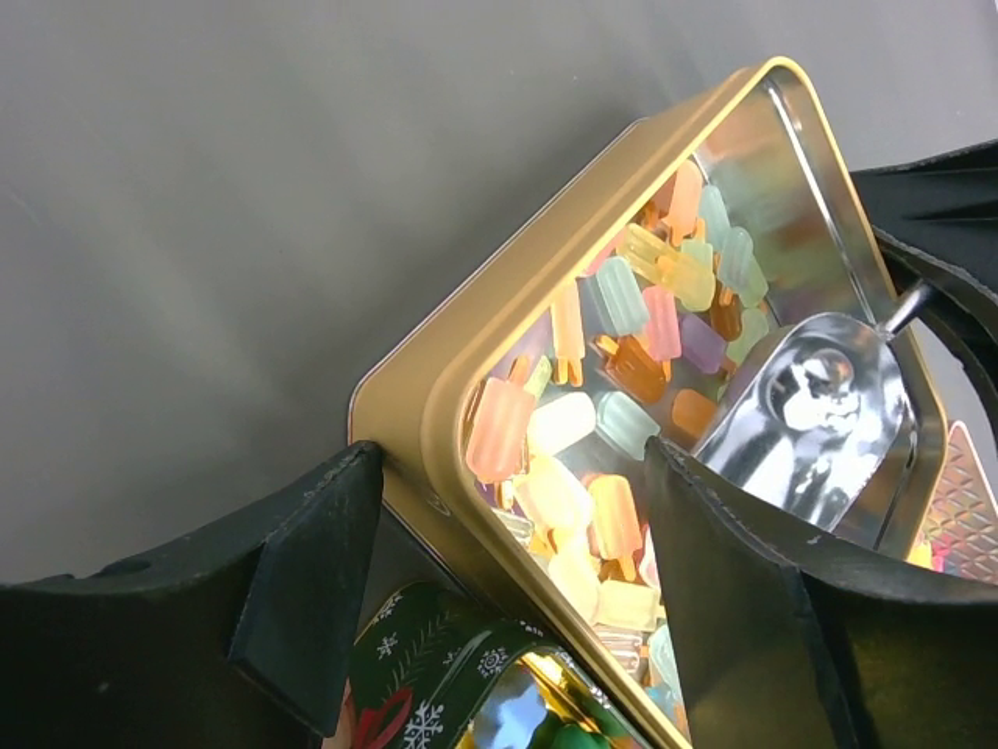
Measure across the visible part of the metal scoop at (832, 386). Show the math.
Physical size ≈ 5.4 cm
Edge pixels: (758, 344), (900, 424)
Apparent size = sqrt((900 - 758)^2 + (424 - 344)^2) = 163 px
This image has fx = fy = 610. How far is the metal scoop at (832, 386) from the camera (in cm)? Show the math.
Depth = focal length * physical size / apparent size = 610 * 5.4 / 163 = 20.2 cm
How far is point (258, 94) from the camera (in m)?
0.148
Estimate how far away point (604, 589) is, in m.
0.188
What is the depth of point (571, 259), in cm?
14.0
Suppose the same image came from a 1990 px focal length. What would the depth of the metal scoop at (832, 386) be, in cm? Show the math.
Depth = focal length * physical size / apparent size = 1990 * 5.4 / 163 = 65.9 cm
